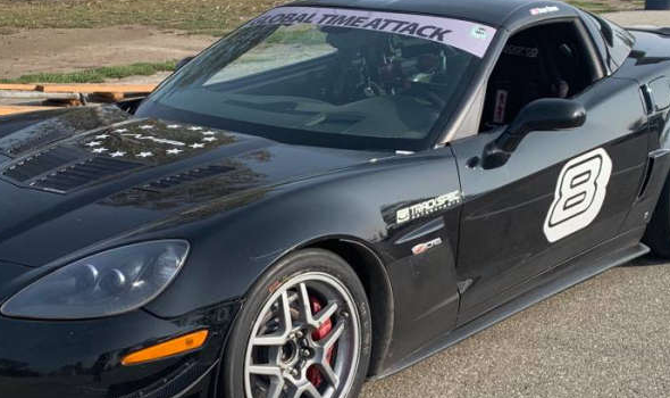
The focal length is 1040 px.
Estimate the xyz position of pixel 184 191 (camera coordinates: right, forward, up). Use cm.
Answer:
(-49, 339, 2)

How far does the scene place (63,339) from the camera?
2786 millimetres

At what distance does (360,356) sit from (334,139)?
2.91 ft

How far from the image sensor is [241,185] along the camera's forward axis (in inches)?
135

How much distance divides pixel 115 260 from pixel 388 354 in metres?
1.13

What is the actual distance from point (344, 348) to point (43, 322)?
1.07 metres

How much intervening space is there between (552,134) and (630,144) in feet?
2.10

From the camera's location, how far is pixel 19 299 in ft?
9.43

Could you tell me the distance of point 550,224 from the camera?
14.1 feet

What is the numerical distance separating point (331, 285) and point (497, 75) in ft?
5.87

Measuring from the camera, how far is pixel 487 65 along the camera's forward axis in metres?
4.24

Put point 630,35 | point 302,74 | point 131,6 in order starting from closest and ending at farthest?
point 302,74, point 630,35, point 131,6

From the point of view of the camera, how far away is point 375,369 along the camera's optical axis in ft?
12.0

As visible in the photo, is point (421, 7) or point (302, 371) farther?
point (421, 7)

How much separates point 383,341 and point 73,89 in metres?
5.02

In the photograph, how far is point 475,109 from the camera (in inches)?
162

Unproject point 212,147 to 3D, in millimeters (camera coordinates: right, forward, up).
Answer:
(-451, 3843, 191)

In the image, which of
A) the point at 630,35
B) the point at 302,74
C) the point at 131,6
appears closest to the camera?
the point at 302,74

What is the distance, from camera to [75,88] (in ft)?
26.4

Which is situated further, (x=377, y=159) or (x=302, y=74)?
(x=302, y=74)

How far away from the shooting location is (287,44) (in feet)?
15.5

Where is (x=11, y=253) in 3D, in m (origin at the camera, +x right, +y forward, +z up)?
(-0.96, 3.04, -0.16)

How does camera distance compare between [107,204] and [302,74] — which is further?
[302,74]
